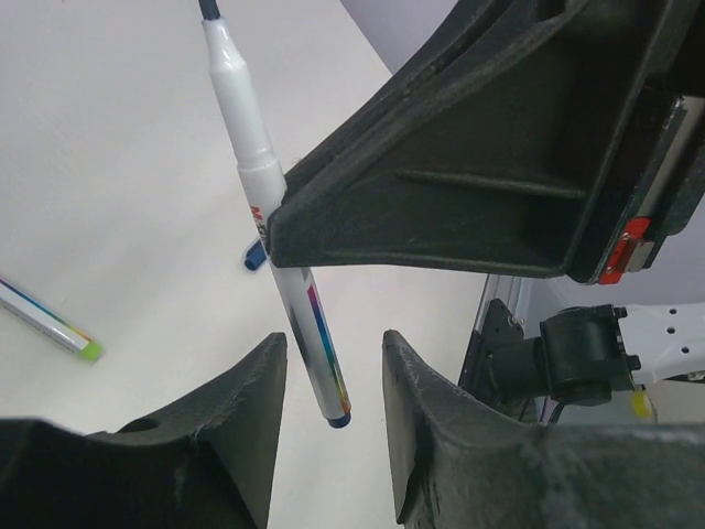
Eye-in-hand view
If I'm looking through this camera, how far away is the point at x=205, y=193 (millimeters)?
311 millimeters
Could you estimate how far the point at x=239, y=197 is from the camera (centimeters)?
33.2 centimeters
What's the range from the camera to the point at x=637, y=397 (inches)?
31.9 inches
